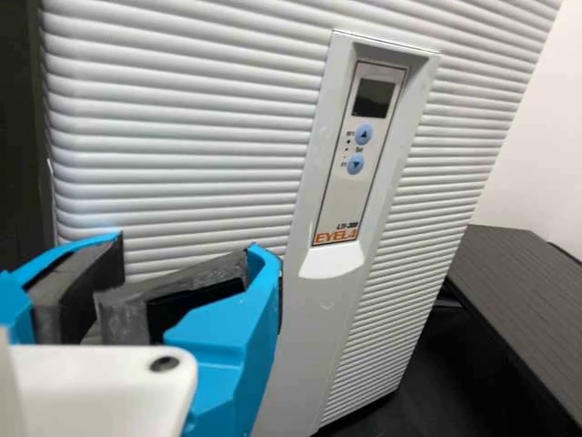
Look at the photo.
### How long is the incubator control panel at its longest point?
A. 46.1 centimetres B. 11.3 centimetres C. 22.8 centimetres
B

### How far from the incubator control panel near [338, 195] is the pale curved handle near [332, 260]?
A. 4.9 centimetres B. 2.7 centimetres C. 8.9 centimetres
A

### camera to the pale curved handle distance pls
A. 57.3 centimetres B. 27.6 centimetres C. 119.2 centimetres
B

